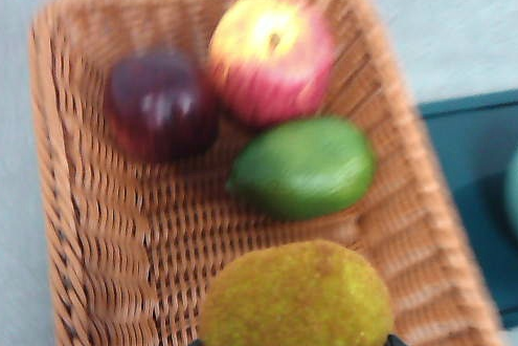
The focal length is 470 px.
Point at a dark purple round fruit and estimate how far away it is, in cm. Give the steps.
Position in the image: (161, 102)
Edge pixels: (150, 52), (171, 160)
Size in the image = √((171 − 150)² + (160 − 52)²) = 110 px
Physical size ≈ 5.7 cm
Distance from the camera = focal length × physical size / size in the image = 470 × 5.7 / 110 = 24.4 cm
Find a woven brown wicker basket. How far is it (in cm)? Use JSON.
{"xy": [90, 299], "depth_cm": 21.9}
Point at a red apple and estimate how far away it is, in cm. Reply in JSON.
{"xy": [271, 56], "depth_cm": 24.9}
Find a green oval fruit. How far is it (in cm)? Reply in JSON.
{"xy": [303, 166], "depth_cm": 25.0}
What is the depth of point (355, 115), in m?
0.290
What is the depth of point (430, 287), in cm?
25.2
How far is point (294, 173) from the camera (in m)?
0.250
